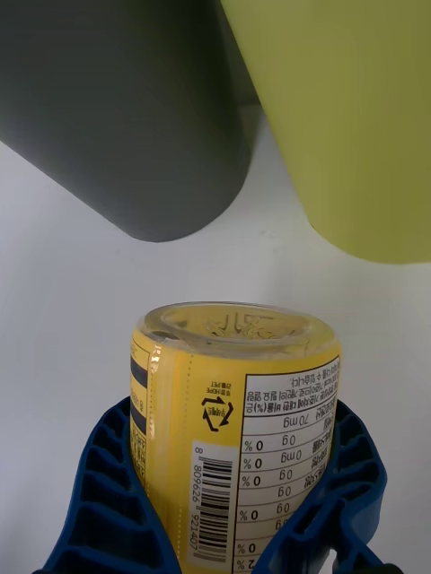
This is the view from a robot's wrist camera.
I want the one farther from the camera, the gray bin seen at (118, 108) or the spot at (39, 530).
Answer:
the spot at (39, 530)
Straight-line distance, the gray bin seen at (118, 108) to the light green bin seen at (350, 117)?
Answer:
5.1in
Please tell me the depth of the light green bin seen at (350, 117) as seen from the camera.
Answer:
5.5in
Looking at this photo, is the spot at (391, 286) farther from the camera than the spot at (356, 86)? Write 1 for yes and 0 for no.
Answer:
1
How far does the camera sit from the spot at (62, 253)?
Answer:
14.9in
